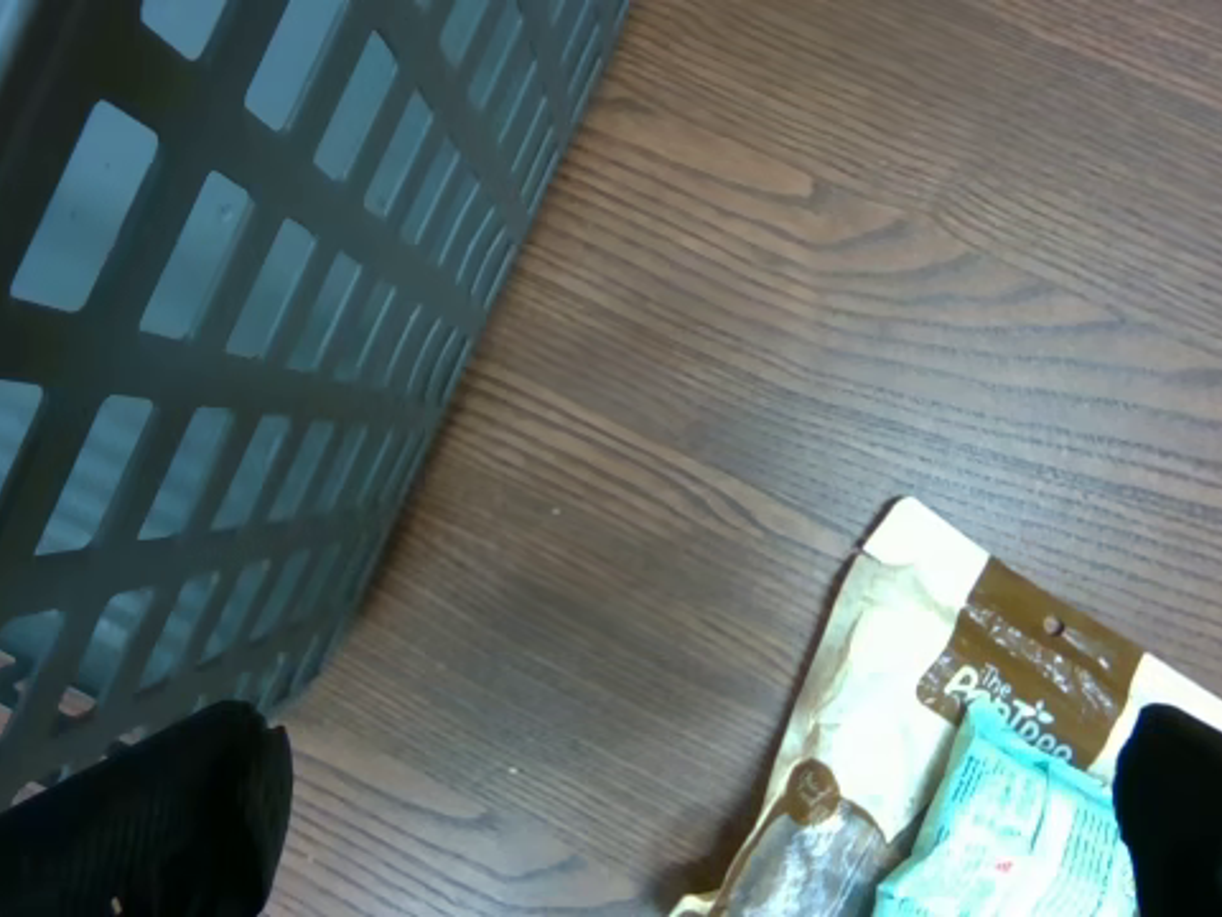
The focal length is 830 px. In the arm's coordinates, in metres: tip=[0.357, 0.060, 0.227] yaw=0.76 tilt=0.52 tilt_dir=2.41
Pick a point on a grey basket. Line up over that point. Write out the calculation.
Grey basket: at (67, 340)
Where the gripper would land: (698, 580)
Error right in the image ≈ -0.085 m
Error up in the image ≈ 0.051 m
Image right, in the arm's axes = (cos(yaw), sin(yaw)) = (cos(0.76), sin(0.76)) = (0.725, 0.689)
Image up, in the arm's axes = (-sin(yaw), cos(yaw)) = (-0.689, 0.725)
Move = error right * image right + error up * image up = -0.085 * (0.725, 0.689) + 0.051 * (-0.689, 0.725) = (-0.097, -0.022) m
Target = tip + move = (0.357, 0.060) + (-0.097, -0.022) = (0.260, 0.038) m
Distance to move = sqrt((-0.097)^2 + (-0.022)^2) = 0.099 m
Lined up already (within 0.02 m)? 0.099 >= 0.02, so no
